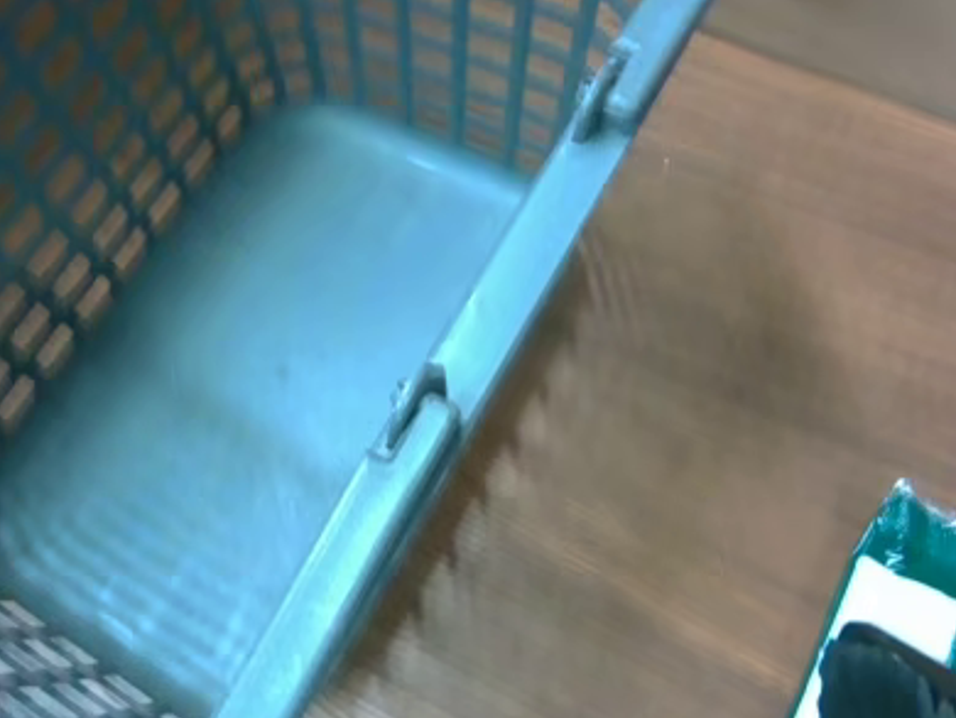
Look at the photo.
The pale green plastic packet seen at (942,584) is at a depth of 415 millimetres.
Taken left-right from the claw, the pale green plastic packet seen at (942,584) is located 281 millimetres right.
